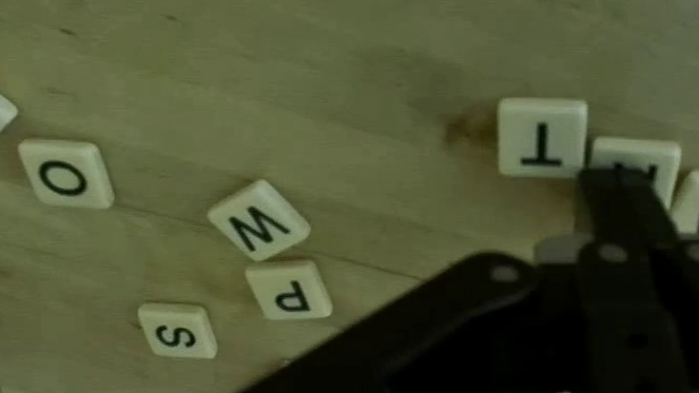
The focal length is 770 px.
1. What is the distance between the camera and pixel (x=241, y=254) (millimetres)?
212 mm
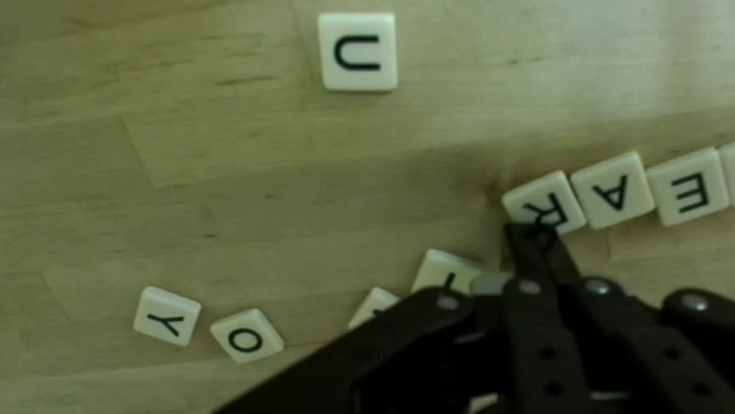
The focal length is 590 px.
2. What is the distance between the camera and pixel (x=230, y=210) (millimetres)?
180 mm
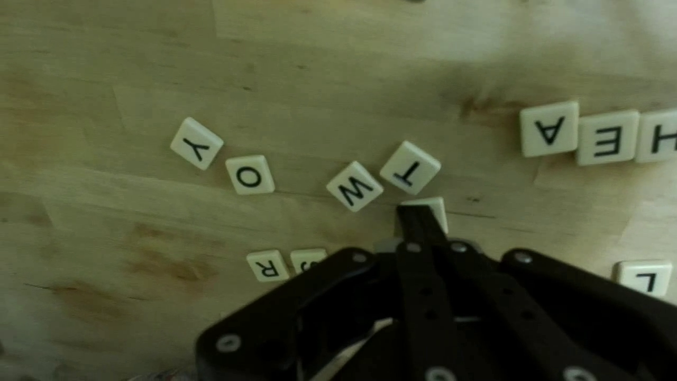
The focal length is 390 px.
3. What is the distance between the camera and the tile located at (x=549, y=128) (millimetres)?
141 mm
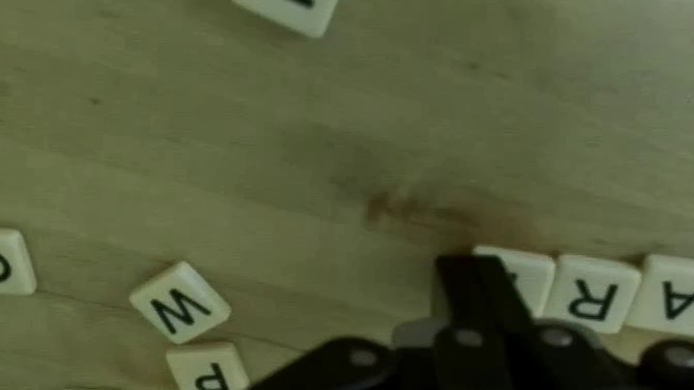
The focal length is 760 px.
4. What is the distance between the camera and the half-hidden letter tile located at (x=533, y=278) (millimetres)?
171 mm
